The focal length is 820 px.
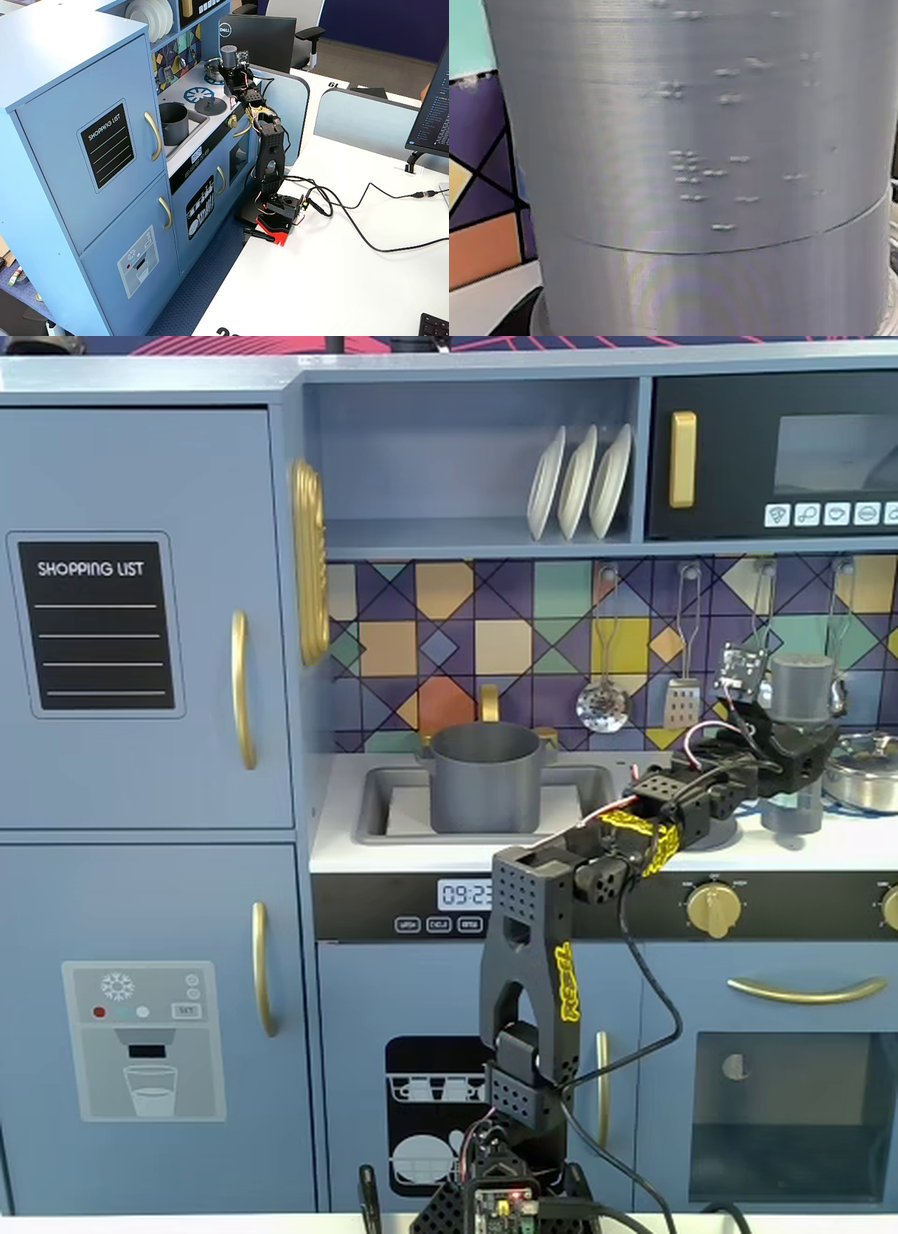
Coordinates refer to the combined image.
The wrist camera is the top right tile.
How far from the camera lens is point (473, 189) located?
0.945ft

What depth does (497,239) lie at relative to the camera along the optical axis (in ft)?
0.984

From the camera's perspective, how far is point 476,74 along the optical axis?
275mm

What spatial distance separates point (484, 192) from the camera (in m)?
0.291

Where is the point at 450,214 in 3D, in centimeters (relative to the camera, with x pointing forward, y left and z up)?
(28.7, 7.6, -1.6)

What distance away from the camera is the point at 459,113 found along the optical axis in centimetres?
27.6

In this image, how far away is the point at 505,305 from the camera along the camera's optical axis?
28.5cm

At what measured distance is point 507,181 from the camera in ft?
0.965

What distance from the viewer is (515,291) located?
0.962ft

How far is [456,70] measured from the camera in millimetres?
271
